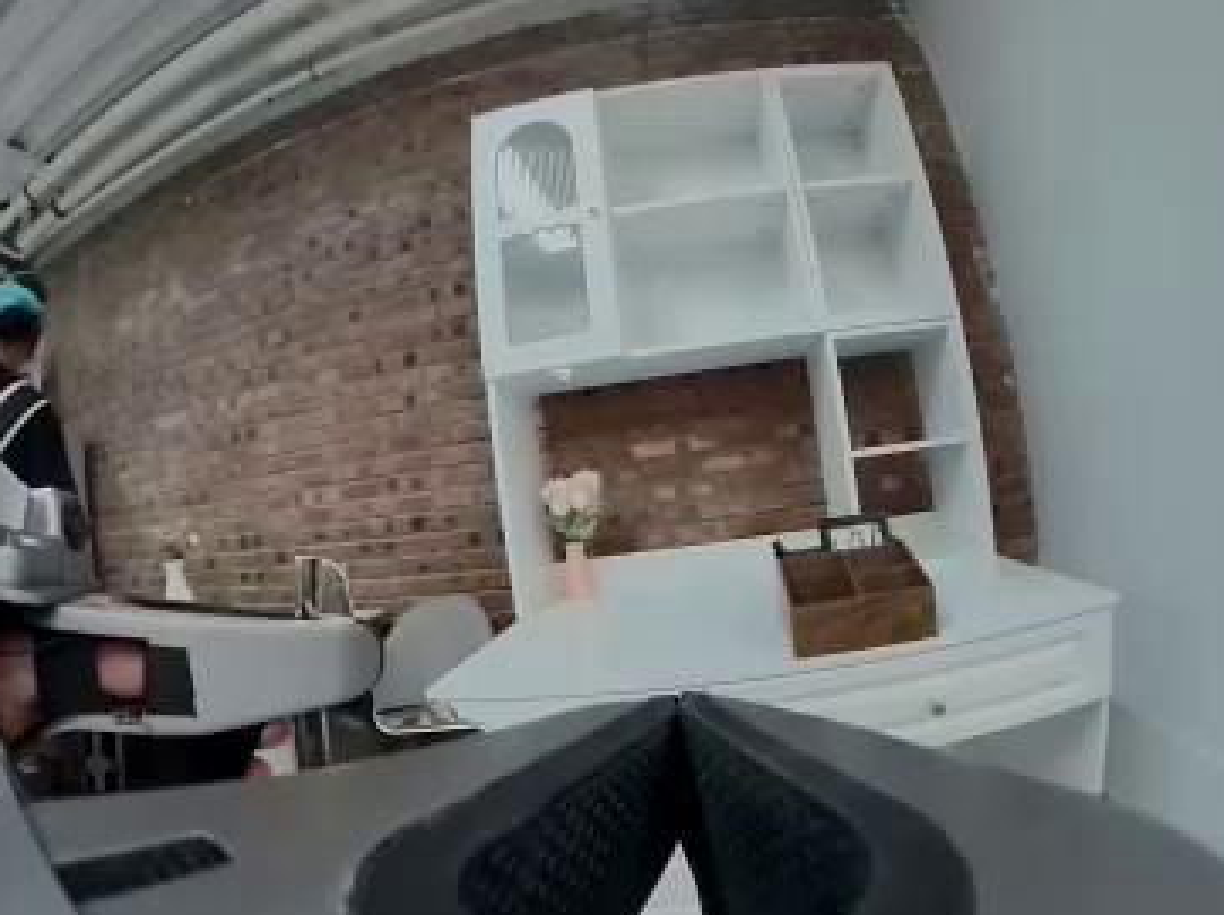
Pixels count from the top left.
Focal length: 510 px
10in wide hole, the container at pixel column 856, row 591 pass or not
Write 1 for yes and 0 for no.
1

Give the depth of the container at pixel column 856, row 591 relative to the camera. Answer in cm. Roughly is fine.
66

